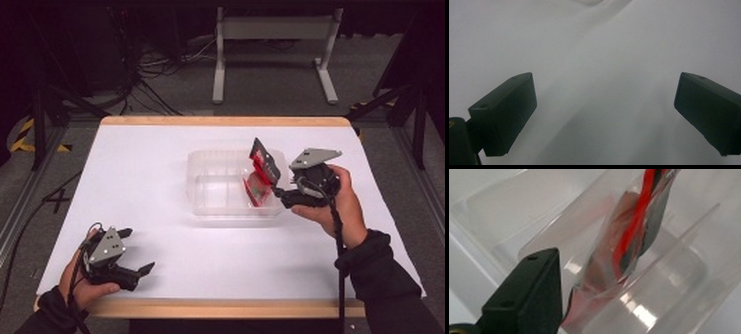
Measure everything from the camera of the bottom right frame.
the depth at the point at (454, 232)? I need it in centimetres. 25.5 centimetres.
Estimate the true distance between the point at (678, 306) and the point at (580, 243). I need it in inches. 3.5 inches.
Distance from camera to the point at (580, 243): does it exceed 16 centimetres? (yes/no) Yes.
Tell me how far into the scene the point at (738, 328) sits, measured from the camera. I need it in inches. 9.4 inches.
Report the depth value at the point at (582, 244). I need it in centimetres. 25.5 centimetres.
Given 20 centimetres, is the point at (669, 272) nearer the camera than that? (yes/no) No.
